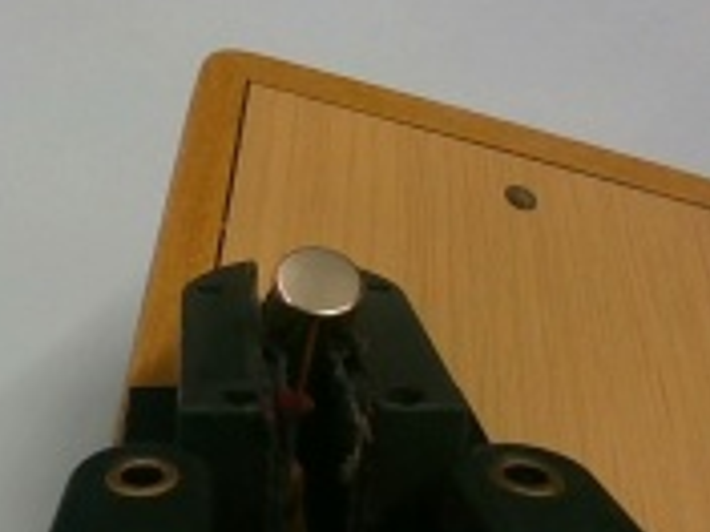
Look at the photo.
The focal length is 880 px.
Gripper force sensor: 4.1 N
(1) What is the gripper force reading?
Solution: 4.1 N
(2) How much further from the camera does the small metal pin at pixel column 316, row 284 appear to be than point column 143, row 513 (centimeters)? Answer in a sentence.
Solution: Behind point column 143, row 513, at a greater camera distance, sits the small metal pin at pixel column 316, row 284, by 2.6 cm.
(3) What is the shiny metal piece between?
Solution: The two black gripper jaws
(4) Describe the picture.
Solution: A black gripper holds a small shiny metal cylinder over a wooden board with an orange-brown border, on a pale surface.
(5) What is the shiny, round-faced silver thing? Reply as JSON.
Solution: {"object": "small metal cylinder"}
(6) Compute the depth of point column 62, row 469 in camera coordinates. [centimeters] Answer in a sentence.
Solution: The z-distance from the camera to point column 62, row 469 is 19.2 cm.
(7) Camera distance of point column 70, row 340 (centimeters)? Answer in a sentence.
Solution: The estimated depth of point column 70, row 340 from the camera is 21.8 cm.
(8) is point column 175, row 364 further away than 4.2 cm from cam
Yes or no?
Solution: Yes
